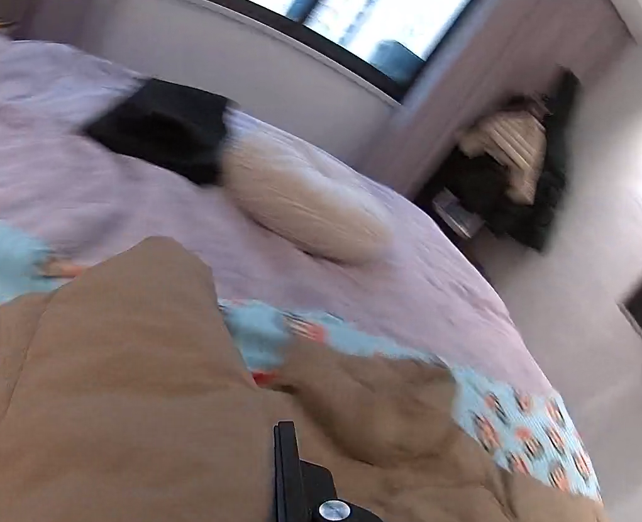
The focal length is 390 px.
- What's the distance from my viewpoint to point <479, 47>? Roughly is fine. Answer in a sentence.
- The distance from the camera to point <479, 47> is 61 inches.
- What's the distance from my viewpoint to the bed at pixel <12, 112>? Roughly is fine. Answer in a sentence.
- The distance from the camera to the bed at pixel <12, 112> is 20 inches.
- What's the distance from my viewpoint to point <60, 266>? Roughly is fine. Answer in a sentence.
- The distance from the camera to point <60, 266> is 12 inches.
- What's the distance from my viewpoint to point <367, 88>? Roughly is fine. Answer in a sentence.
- The distance from the camera to point <367, 88> is 69 inches.
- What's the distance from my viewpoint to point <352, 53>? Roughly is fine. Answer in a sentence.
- The distance from the camera to point <352, 53> is 67 inches.
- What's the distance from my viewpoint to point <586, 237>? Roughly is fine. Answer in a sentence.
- The distance from the camera to point <586, 237> is 64 inches.
